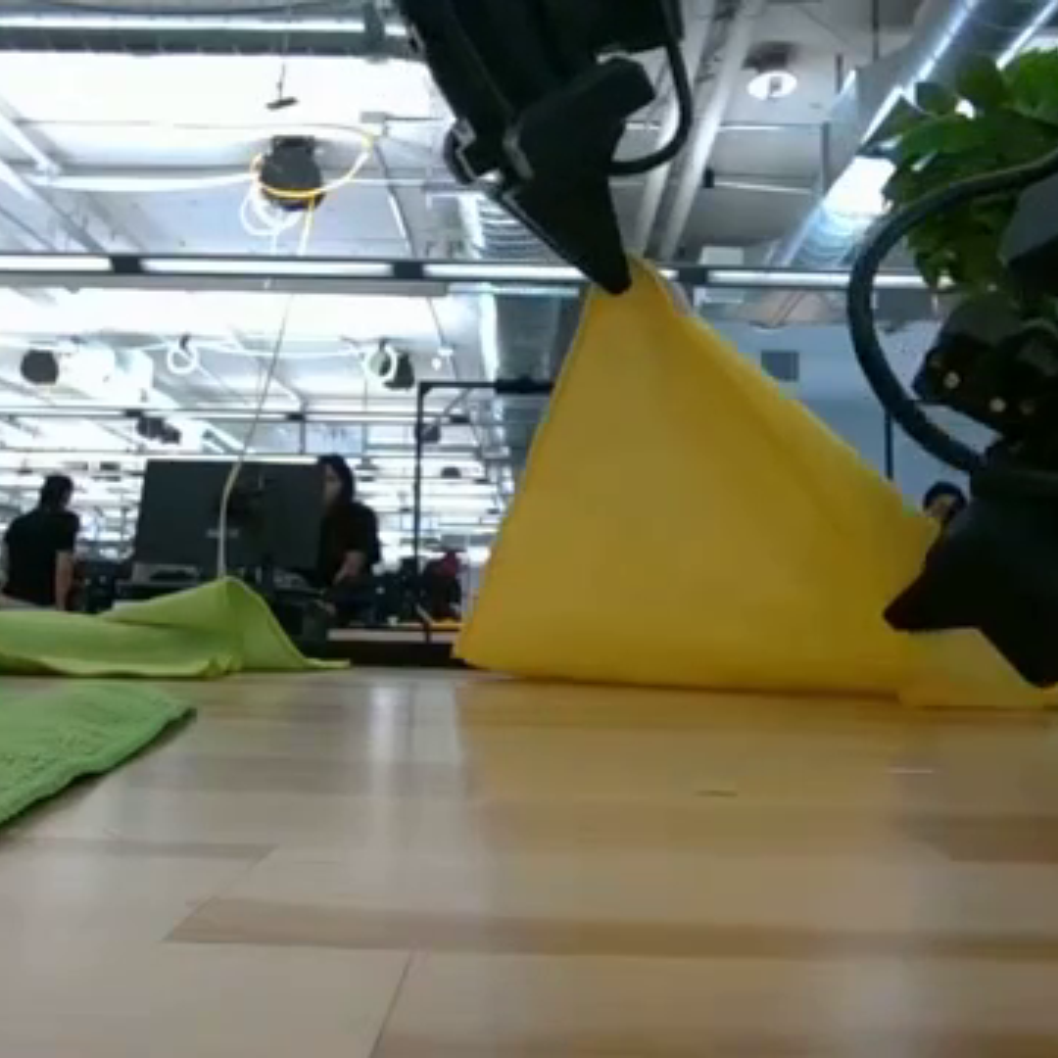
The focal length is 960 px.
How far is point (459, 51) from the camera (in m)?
0.40
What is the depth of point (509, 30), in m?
0.40
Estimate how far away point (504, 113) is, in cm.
36.3
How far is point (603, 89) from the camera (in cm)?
35.0
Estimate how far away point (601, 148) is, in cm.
41.2
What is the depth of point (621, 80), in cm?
35.0
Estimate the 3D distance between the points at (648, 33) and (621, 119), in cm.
8.5
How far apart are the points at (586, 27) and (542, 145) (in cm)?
8.9
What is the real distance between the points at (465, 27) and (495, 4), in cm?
1.5
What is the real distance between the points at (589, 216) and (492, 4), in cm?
9.6
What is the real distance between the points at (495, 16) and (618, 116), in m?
0.08
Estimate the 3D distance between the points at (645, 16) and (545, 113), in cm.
10.1
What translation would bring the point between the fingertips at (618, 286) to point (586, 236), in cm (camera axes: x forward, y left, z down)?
-2.4, 1.7, -1.7
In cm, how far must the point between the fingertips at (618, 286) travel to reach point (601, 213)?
4.0
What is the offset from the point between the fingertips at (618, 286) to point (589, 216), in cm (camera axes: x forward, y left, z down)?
-2.7, 1.6, -2.6
